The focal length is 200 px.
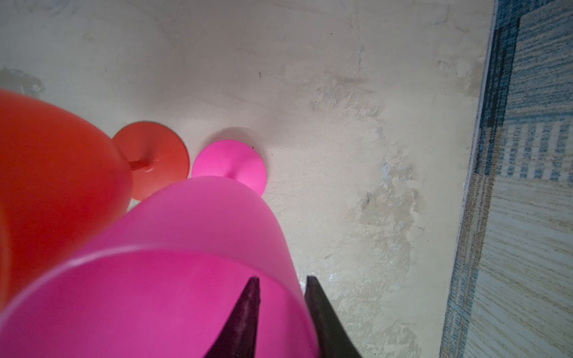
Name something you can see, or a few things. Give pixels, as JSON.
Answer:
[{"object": "enclosure wall", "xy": [527, 185]}]

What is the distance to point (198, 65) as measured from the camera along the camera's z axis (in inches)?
7.80

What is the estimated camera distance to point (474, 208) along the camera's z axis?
31.9 centimetres

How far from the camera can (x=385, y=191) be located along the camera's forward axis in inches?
9.88

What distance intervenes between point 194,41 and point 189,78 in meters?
0.033

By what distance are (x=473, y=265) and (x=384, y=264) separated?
17.8 cm

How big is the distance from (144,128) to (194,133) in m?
0.045

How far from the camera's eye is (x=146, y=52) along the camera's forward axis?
0.190m

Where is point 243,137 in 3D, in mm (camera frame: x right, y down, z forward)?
(-43, -39, 214)

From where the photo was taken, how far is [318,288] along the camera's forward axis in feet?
0.278

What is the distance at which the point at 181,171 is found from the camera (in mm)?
208

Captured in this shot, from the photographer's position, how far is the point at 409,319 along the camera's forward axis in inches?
11.31

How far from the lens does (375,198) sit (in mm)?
250

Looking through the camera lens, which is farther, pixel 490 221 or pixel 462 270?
pixel 462 270

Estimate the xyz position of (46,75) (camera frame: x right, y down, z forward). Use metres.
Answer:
(-0.212, -0.085, 0.180)

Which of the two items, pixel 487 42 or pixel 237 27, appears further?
pixel 487 42

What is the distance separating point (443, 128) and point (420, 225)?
120 millimetres
